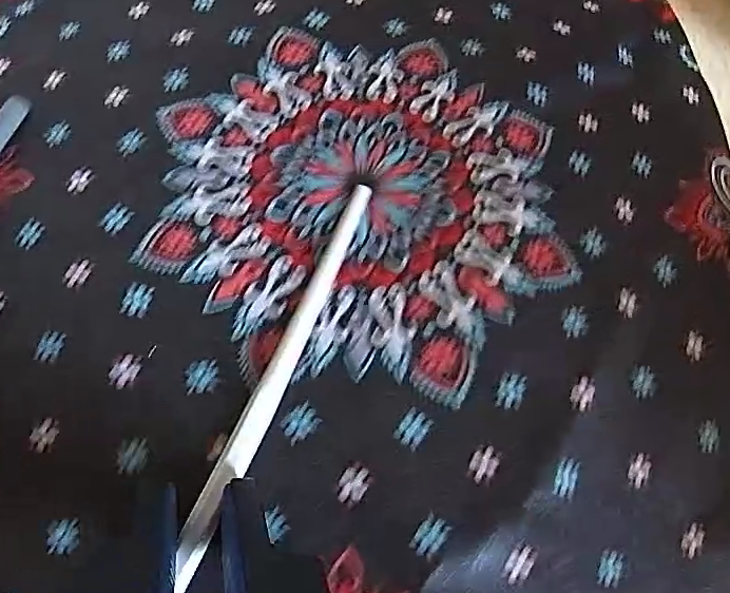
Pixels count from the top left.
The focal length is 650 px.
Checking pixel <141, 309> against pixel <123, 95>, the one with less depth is pixel <141, 309>.
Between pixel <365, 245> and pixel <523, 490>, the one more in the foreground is pixel <523, 490>.
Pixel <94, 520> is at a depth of 12 centimeters.
